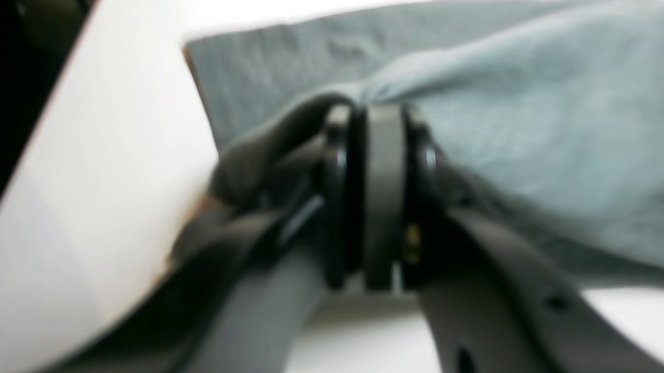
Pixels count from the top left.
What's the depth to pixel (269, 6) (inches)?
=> 11.6 in
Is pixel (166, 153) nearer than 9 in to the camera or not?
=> no
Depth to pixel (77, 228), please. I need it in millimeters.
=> 282 mm
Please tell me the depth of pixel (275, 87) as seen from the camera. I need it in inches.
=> 10.6 in
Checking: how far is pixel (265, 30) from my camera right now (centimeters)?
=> 28.3 cm
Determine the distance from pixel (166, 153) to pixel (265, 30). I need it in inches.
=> 3.9 in
